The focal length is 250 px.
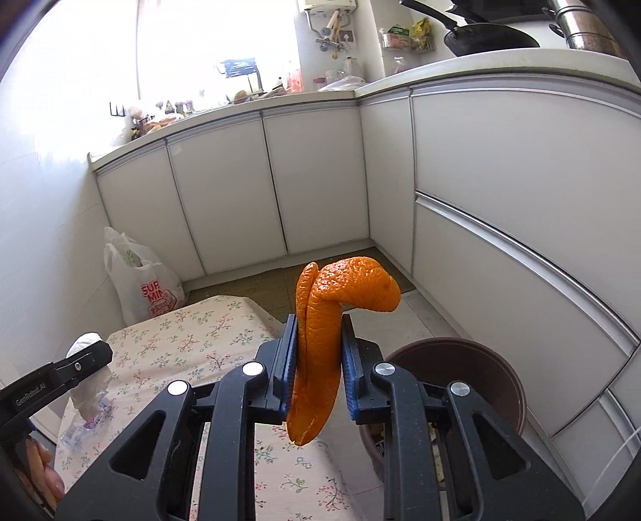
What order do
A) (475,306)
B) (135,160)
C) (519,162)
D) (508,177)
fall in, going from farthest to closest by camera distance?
(135,160), (475,306), (508,177), (519,162)

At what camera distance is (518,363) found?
39.1cm

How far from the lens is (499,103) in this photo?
299mm

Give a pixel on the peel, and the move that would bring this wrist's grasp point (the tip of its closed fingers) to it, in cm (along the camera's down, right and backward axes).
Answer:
(320,349), offset (0.0, -0.1, 3.0)

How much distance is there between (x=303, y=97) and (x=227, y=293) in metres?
0.903

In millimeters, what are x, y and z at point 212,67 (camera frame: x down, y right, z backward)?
(-1210, -677, -1075)

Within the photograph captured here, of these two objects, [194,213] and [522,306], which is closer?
[522,306]

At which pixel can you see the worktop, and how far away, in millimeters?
(193,349), 461 millimeters

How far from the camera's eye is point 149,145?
74.1 cm

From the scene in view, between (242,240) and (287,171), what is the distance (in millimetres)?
356

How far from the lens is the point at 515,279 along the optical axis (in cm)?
39.1

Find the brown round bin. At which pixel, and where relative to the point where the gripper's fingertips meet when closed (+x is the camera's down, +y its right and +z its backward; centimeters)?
[477,364], offset (14.2, 27.2, -21.1)

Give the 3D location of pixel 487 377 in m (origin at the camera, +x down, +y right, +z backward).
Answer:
(0.201, 0.290, -0.322)

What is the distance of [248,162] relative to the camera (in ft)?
2.947

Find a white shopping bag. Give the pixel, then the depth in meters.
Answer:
[146,284], 0.811 meters

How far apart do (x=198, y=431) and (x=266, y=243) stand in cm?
104.9

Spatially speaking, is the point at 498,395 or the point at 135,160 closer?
the point at 498,395

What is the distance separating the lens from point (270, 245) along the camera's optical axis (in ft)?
3.586

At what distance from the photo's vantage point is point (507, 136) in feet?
1.041

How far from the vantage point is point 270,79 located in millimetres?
1087

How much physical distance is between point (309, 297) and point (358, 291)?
21mm
